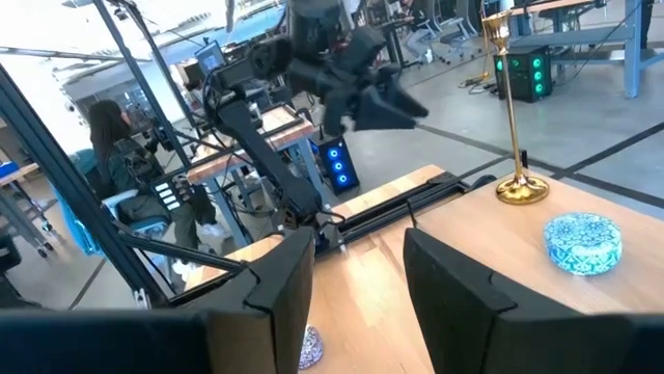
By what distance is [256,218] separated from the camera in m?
2.66

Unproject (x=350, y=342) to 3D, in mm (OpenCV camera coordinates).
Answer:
(31, 249, 534)

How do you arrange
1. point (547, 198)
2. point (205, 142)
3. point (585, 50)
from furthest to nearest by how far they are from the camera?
point (585, 50) → point (205, 142) → point (547, 198)

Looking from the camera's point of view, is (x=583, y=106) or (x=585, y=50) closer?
(x=583, y=106)

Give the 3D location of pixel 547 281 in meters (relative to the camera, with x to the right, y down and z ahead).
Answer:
(0.220, 0.097, 0.340)

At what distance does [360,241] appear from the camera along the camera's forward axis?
0.77 metres

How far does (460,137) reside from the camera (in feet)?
10.38

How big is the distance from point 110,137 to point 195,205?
2.024 ft

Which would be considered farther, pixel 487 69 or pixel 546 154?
pixel 487 69

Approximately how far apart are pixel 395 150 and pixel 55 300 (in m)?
3.38

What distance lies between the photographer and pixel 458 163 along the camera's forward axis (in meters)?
2.75

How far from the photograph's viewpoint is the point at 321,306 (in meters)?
0.63

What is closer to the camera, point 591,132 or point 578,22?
point 591,132

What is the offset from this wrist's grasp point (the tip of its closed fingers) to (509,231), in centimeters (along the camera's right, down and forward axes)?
(21.5, 3.9, 31.2)

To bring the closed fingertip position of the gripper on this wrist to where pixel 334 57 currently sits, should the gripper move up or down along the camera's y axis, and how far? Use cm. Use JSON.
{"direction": "up", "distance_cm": 19.6}

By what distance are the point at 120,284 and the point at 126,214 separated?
1112 mm

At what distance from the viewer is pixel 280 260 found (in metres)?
0.08

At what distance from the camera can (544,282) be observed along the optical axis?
34.0 cm

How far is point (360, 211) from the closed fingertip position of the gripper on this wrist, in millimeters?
778

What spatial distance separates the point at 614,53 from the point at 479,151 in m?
1.63

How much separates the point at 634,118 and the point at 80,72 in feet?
18.50

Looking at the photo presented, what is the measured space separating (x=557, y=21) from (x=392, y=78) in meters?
3.87

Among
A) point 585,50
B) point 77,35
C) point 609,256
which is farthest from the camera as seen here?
point 77,35

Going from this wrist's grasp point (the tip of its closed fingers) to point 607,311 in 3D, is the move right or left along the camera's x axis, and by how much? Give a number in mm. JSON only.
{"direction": "right", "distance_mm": 232}

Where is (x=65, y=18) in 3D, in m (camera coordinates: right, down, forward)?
(-3.125, -1.967, 3.952)

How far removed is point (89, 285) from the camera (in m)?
2.94

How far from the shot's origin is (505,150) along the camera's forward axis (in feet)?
8.73
